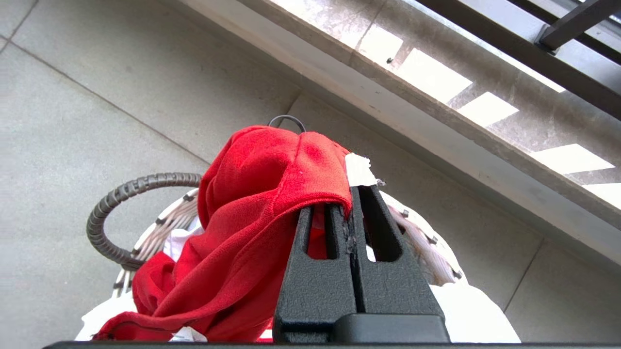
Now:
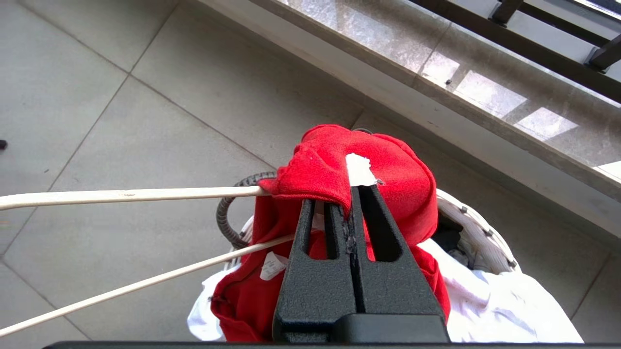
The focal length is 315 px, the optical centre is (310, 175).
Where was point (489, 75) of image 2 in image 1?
[433, 54]
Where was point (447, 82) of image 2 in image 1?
[388, 61]
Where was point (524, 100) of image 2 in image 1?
[470, 83]
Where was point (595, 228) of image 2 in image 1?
[532, 216]
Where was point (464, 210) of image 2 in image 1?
[405, 214]
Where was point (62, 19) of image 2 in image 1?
out of view
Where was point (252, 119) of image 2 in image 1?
[172, 101]
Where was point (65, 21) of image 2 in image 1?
out of view
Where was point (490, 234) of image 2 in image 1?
[434, 242]
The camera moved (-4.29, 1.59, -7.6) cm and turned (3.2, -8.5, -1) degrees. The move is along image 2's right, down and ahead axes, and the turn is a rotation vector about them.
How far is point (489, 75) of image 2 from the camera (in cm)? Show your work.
In image 1: (433, 54)
Lens distortion: small
Corrected for the turn = (433, 54) rotated by (-3.2, 8.5, 1) degrees = (490, 68)
Shift in y = 68 - 75 = -7 px, too small to triangulate
Depth: about 45.0 cm
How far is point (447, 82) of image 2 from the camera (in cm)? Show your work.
In image 1: (388, 61)
Lens distortion: small
Corrected for the turn = (388, 61) rotated by (-3.2, 8.5, 1) degrees = (440, 77)
Shift in x = 440 - 447 = -7 px, too small to triangulate
Depth: about 45.7 cm
